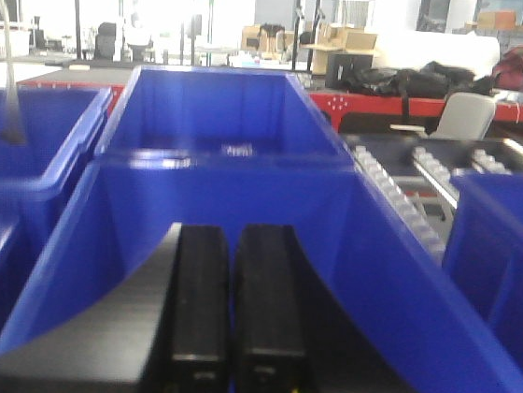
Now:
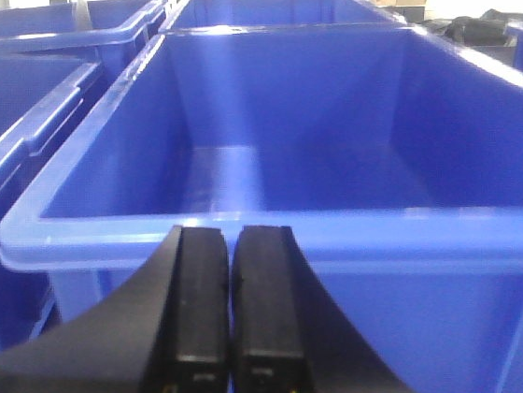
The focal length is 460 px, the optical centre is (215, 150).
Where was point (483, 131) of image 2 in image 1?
[426, 346]
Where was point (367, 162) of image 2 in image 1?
hidden
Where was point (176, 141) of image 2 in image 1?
[107, 280]
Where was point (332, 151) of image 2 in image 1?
hidden
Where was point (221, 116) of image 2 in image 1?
hidden
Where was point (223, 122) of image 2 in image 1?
hidden
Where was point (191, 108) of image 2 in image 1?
[126, 238]
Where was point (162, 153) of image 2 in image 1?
hidden
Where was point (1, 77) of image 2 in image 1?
out of view
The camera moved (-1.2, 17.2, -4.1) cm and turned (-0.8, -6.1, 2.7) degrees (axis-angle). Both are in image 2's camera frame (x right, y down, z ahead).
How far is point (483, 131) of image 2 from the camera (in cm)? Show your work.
In image 1: (426, 346)
Lens distortion: small
Without the rotation = (426, 346) rotated by (0.8, 6.1, -2.7) degrees = (497, 338)
Parallax in y = 338 - 131 = 207 px
Pixels from centre = 338 - 150 = 188 px
Depth = (focal length * move down - pixels from centre * move ahead) / parallax = (460 * 17.2 - 188 * (-4.1)) / 207 = (7912 - (-770.8)) / 207 = 8682.8 / 207 = 41.9 cm
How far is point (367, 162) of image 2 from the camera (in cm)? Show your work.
In image 1: hidden, so can't triangulate
Depth ≈ 61.7 cm
